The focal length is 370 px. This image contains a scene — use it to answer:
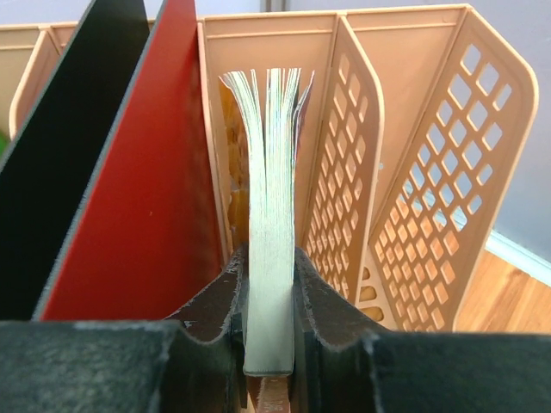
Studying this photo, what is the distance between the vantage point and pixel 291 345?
10.0 centimetres

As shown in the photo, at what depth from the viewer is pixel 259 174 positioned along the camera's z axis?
0.410 ft

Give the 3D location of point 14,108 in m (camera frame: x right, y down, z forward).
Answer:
(-0.114, -0.042, 0.161)

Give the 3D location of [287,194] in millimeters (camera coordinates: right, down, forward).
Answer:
(4, -4, 120)

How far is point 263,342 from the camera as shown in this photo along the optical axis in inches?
3.90

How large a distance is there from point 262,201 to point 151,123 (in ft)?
0.143

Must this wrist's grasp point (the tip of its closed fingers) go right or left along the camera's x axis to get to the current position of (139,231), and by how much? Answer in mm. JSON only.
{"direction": "left", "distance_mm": 39}

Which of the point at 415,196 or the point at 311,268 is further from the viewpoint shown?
the point at 415,196

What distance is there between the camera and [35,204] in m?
0.093

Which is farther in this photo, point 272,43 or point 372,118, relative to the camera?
point 272,43

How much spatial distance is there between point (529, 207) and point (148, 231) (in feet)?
1.623

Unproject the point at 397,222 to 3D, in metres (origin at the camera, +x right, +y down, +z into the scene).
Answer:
(0.112, 0.015, 0.343)

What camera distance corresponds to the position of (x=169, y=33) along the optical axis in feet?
0.466

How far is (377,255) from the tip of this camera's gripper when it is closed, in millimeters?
279

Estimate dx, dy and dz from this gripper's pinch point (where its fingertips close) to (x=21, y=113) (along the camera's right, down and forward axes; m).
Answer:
(-0.112, -0.060, 0.015)

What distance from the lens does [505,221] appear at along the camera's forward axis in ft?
1.611

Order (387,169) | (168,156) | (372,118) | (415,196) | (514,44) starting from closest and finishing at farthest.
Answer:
1. (168,156)
2. (372,118)
3. (415,196)
4. (387,169)
5. (514,44)

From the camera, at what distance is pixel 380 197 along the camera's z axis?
361 millimetres

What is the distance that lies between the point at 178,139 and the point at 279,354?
93 mm

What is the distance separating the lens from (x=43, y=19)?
0.315 metres

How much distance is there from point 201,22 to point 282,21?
46mm

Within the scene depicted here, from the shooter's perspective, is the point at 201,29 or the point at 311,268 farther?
the point at 201,29

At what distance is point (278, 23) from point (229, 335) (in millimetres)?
195

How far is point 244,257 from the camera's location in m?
0.125

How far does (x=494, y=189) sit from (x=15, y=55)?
0.281 metres

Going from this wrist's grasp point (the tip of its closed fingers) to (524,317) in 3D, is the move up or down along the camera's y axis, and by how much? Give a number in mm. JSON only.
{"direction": "down", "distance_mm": 99}

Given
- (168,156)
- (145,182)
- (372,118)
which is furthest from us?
(372,118)
